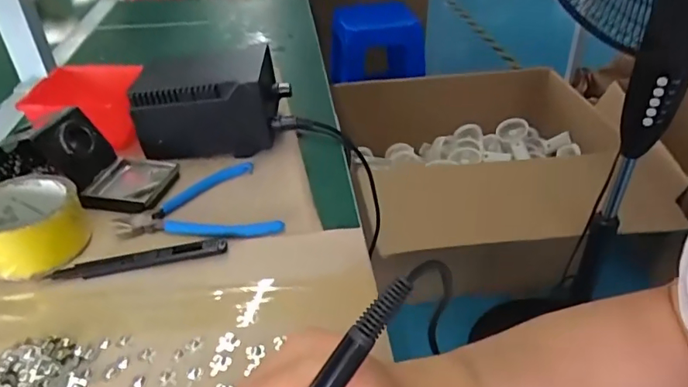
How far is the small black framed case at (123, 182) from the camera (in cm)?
50.6
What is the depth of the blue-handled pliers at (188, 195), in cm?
47.3
